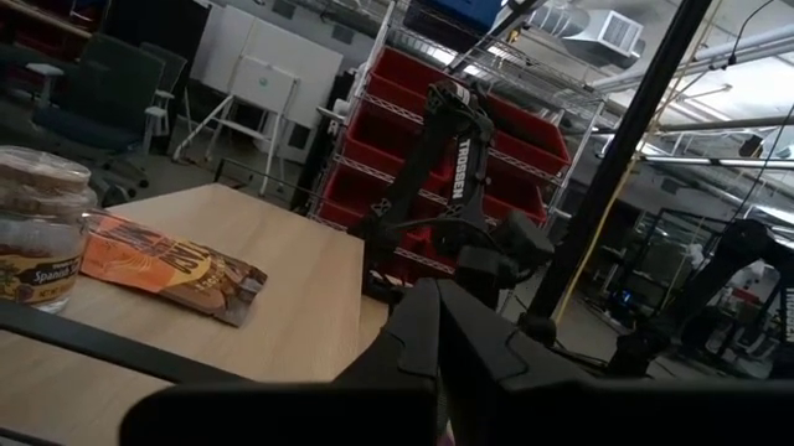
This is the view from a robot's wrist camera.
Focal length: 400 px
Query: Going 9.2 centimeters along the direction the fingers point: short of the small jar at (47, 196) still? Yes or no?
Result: No
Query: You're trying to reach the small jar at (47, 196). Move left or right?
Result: Left, that's it.
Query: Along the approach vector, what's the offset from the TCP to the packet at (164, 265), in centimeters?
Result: 11.5 centimeters.
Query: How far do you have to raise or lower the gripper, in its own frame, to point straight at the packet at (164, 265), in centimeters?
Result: It's 4.5 centimeters down.
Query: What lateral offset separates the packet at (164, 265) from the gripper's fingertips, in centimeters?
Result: Estimate: 14.8 centimeters to the left.
